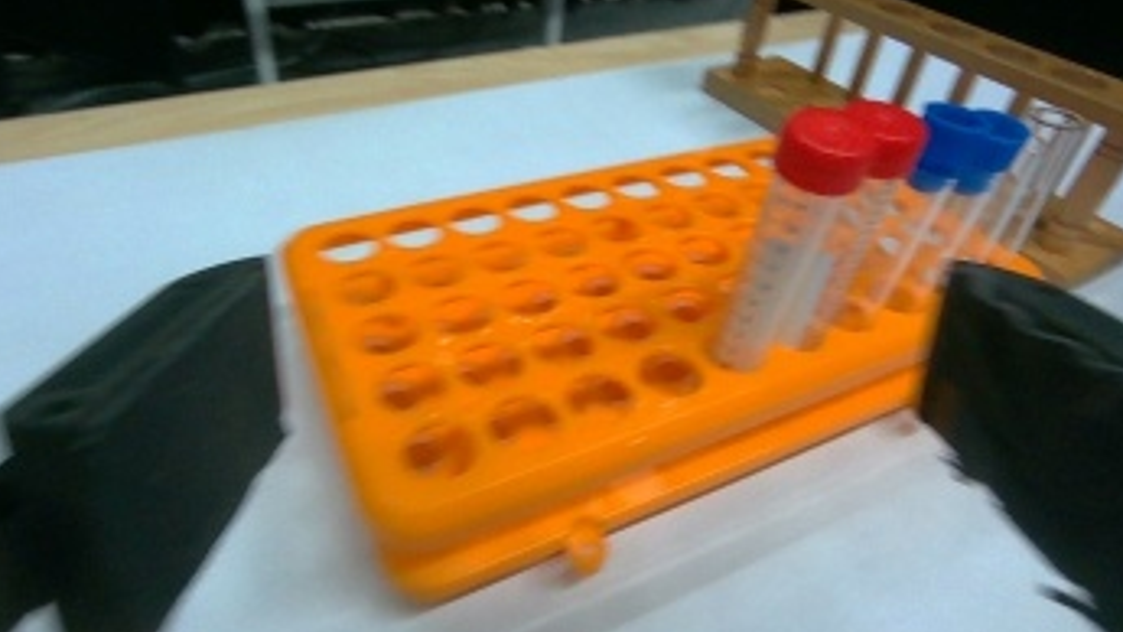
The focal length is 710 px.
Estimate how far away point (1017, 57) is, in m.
0.317
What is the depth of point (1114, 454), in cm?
6.4
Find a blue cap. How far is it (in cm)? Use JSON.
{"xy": [1007, 131], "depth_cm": 18.6}
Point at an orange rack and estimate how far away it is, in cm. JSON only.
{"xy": [512, 307], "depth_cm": 21.7}
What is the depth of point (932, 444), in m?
0.243
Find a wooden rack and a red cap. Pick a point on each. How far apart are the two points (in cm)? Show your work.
Wooden rack: at (766, 86), depth ~ 44.1 cm
Red cap: at (825, 158), depth ~ 14.3 cm
Gap across the image ~ 12.6 cm
Depth gap = 44.1 - 14.3 = 29.8 cm
Distance = sqrt(gap across the image**2 + depth gap**2) = sqrt(12.6**2 + 29.8**2) = 32.4 cm
